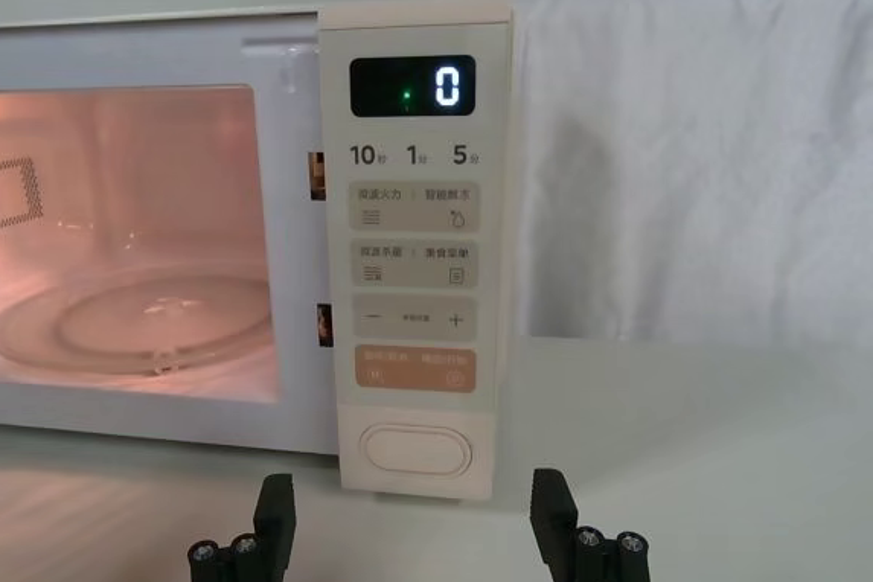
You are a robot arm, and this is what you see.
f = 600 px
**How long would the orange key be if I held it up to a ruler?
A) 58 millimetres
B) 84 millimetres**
A

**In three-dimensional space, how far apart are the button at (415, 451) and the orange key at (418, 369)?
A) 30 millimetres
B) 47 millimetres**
B

